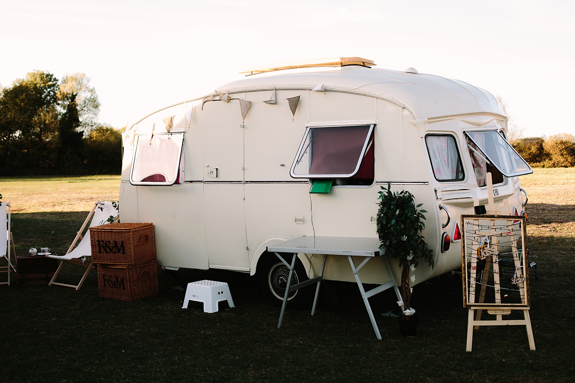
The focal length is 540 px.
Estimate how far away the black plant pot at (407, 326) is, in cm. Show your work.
Endpoints: (405, 315), (405, 336)
Physical span: about 19.0 cm
Apparent span = 336 - 315 = 21 px
Depth = focal length * physical span / apparent span = 540 * 19.0 / 21 = 488.6 cm
